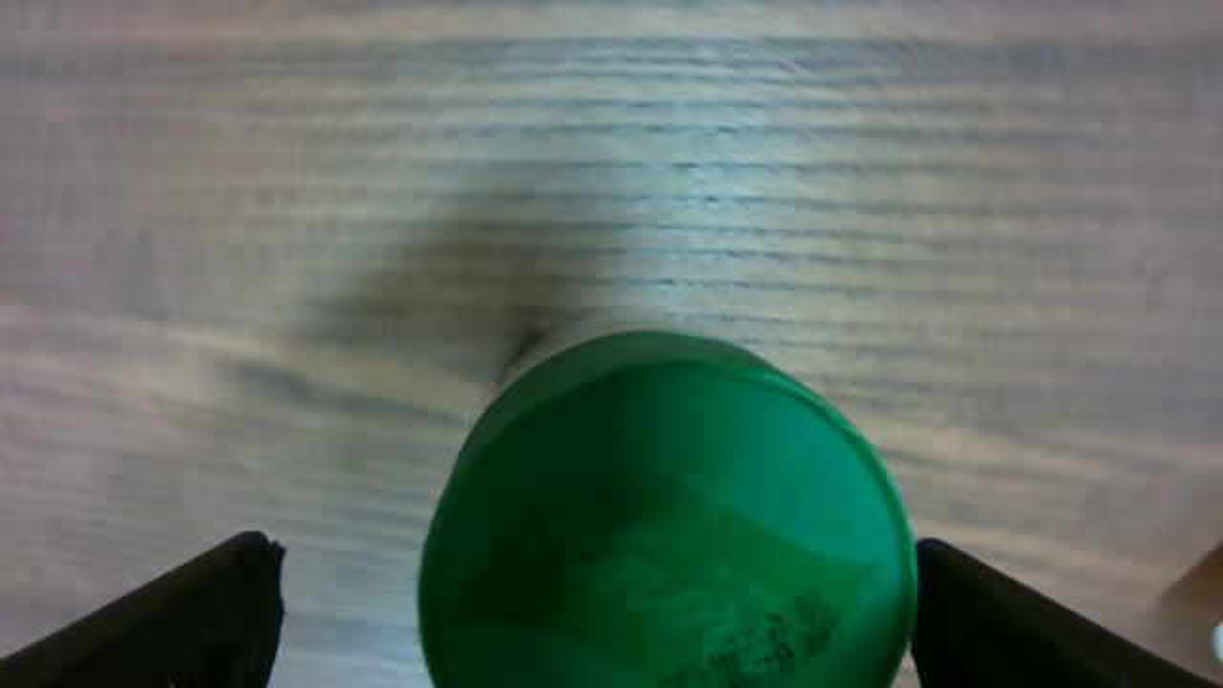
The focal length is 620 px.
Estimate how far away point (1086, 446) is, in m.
0.17
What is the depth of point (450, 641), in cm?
7.1
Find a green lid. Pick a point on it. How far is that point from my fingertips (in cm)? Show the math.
Where the fingertips would meet: pixel (604, 569), depth ≈ 9.5 cm
Green lid: pixel (669, 547), depth ≈ 7.0 cm
Forward = object depth - fingertip depth = 7.0 - 9.5 = -2.5 cm
Right of the fingertips ≈ 0.7 cm
Down from the fingertips ≈ -1.2 cm
Distance = √(forward² + right² + down²) = √((-2.5)² + 0.7² + (-1.2)²) = 2.9 cm
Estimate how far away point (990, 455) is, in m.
0.17
